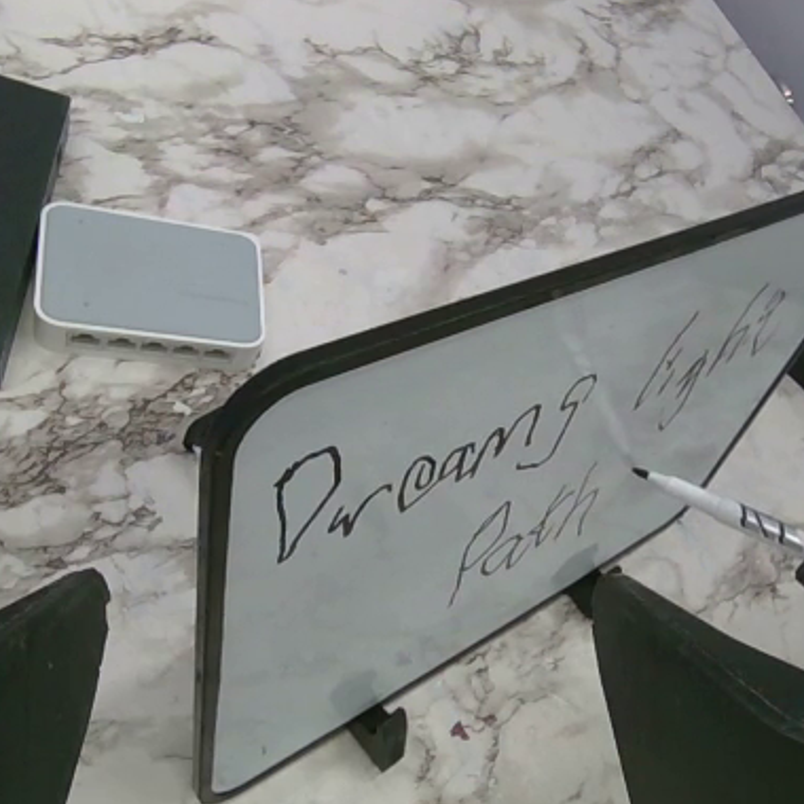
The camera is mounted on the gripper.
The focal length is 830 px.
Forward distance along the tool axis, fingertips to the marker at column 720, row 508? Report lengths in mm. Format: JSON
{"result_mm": 119}

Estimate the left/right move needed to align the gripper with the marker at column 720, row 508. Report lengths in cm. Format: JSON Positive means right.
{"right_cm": 13.7}

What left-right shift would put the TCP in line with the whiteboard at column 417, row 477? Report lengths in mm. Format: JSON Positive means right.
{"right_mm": 15}

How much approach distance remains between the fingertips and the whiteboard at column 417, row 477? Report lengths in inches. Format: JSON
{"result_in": 2.4}

